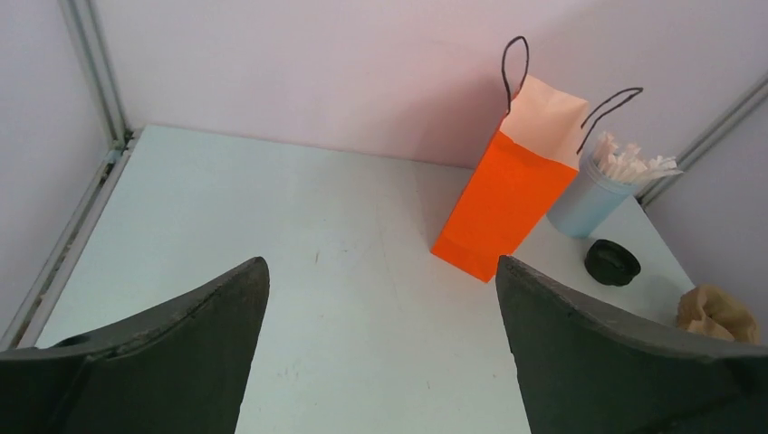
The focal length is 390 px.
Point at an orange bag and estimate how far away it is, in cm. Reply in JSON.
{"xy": [526, 171], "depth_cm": 49.7}
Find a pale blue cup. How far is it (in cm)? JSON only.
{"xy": [593, 196], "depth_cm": 73.4}
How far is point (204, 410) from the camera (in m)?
0.096
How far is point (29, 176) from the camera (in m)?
0.496
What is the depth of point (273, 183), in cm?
68.8
